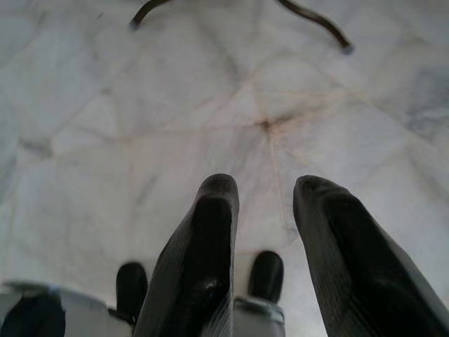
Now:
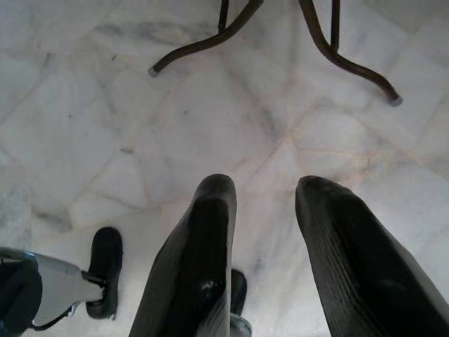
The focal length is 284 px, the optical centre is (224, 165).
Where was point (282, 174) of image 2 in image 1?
[241, 111]
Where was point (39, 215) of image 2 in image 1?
[24, 145]
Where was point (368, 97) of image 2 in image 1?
[325, 48]
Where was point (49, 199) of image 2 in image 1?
[34, 132]
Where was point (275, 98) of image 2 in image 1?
[240, 48]
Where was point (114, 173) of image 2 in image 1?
[93, 110]
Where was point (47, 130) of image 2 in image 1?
[37, 75]
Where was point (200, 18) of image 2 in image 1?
out of view
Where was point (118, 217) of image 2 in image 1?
[93, 147]
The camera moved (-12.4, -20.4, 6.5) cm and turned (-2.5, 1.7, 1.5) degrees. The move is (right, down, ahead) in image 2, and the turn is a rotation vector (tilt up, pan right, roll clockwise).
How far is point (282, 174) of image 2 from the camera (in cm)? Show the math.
Match in image 1: (241, 111)
Lens distortion: small
Without the rotation = (241, 111) rotated by (2.5, -1.7, -1.5) degrees = (231, 98)
Disparity in y = 98 - 174 = -76 px
Pixels from centre = 98 - 165 = -67 px
Depth = (focal length · move down - pixels from centre · move ahead) / disparity = (284 · (-20.4) - (-67) · 6.5) / (-76) = (-5793.6 - (-435.5)) / (-76) = -5358.1 / (-76) = 70.5 cm
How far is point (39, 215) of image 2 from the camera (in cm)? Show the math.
Match in image 1: (24, 145)
Lens distortion: small
Without the rotation = (24, 145) rotated by (2.5, -1.7, -1.5) degrees = (10, 137)
Disparity in y = 137 - 215 = -78 px
Pixels from centre = 137 - 165 = -28 px
Depth = (focal length · move down - pixels from centre · move ahead) / disparity = (284 · (-20.4) - (-28) · 6.5) / (-78) = (-5793.6 - (-182)) / (-78) = -5611.6 / (-78) = 71.9 cm
